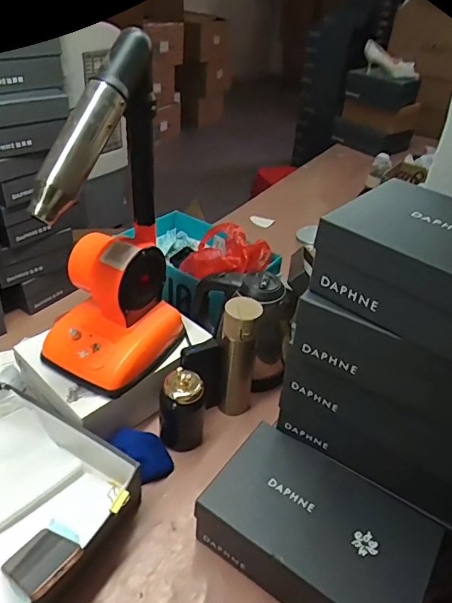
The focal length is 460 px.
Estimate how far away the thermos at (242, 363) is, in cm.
83.8
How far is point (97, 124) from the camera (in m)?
0.569
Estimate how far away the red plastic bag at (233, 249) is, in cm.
102.5
